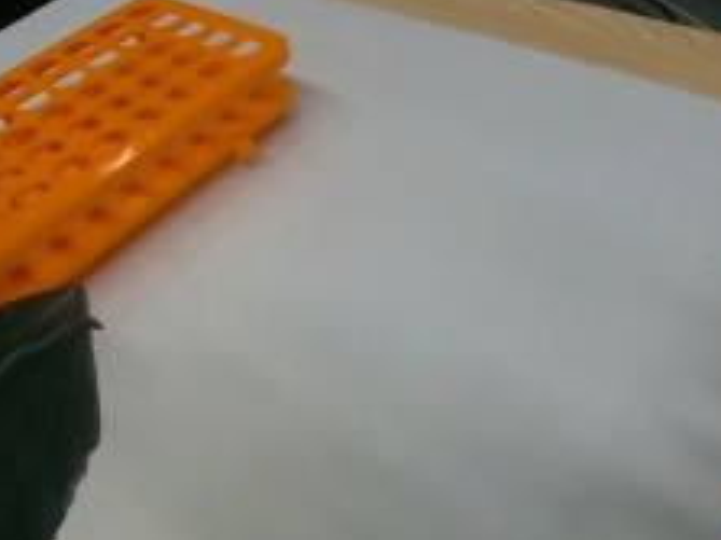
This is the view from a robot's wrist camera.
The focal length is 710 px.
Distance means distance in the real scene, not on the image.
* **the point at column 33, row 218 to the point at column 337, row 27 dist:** 0.251 meters
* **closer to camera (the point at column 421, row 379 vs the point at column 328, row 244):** the point at column 421, row 379
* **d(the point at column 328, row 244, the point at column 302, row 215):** 0.025 meters
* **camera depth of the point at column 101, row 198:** 0.319 meters
